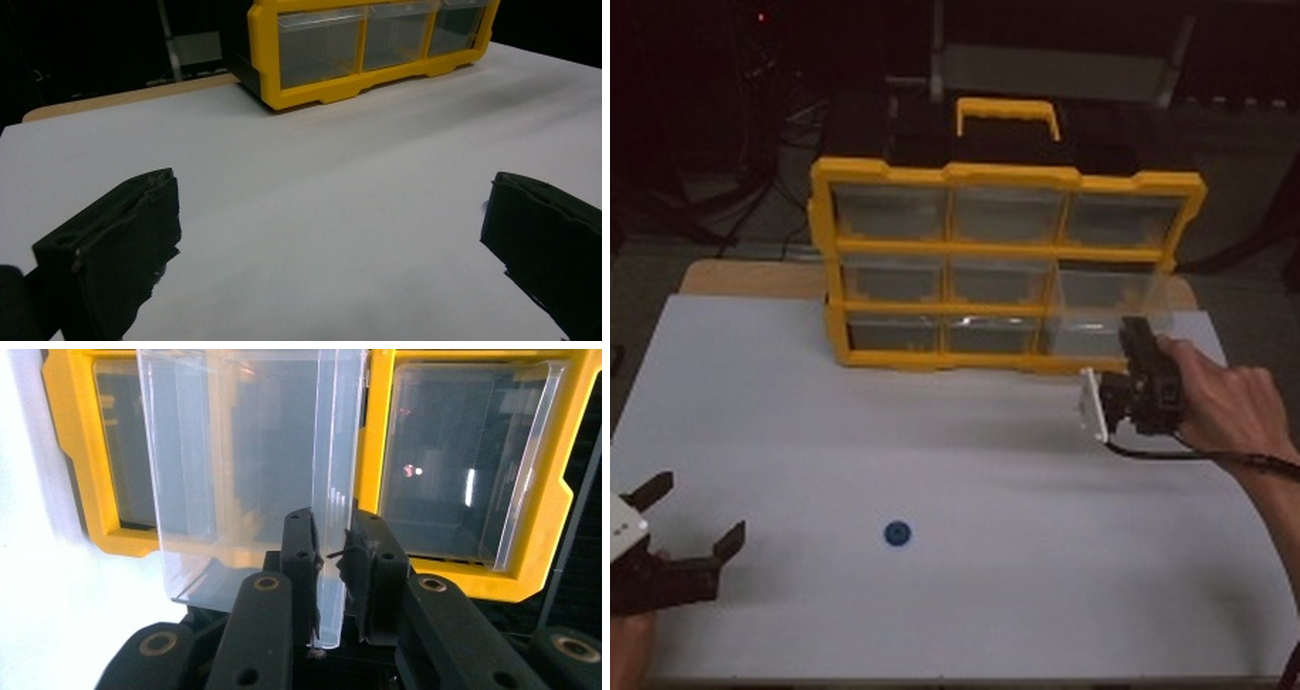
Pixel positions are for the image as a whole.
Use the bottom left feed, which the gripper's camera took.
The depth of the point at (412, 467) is 18.8 cm.
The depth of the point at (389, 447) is 18.4 cm.
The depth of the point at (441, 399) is 17.5 cm.
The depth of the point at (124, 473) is 22.0 cm.
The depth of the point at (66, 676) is 23.4 cm.
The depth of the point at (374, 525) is 9.6 cm.
